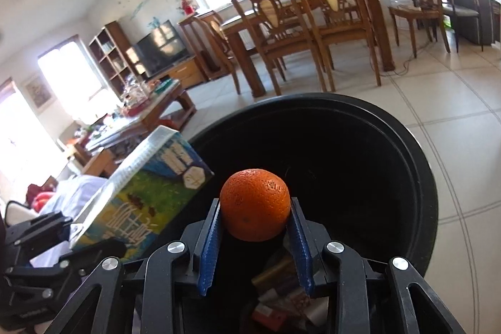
<question>In this image, is the orange at (254, 197) narrower than 7 cm?</question>
<answer>Yes</answer>
<question>Estimate how far from the lens the orange at (254, 197) is. Round it.</question>
<answer>About 11 cm from the camera.</answer>
